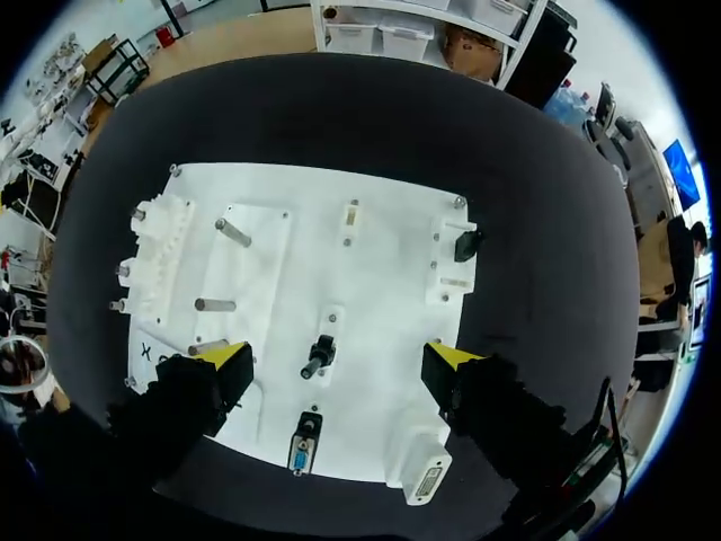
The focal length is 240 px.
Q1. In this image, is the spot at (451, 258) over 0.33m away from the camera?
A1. nope

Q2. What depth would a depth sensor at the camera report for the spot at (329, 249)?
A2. The depth is 0.174m.

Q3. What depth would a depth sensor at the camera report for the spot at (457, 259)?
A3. Roughly 0.147m.

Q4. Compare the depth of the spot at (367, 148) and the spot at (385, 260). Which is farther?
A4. The spot at (367, 148), I'd say.

